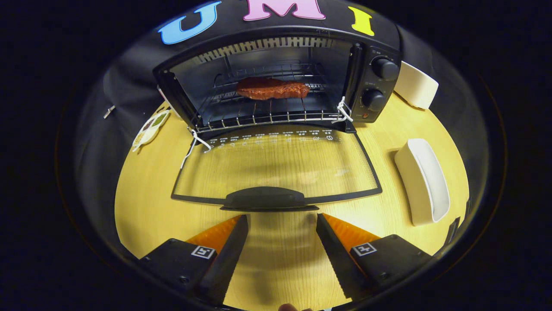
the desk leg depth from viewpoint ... desk leg not found
the surface at (336, 254) camera range ... 0.075m
range the toaster oven door handle located at (265, 198) to the surface at (173, 214) ... 0.175m
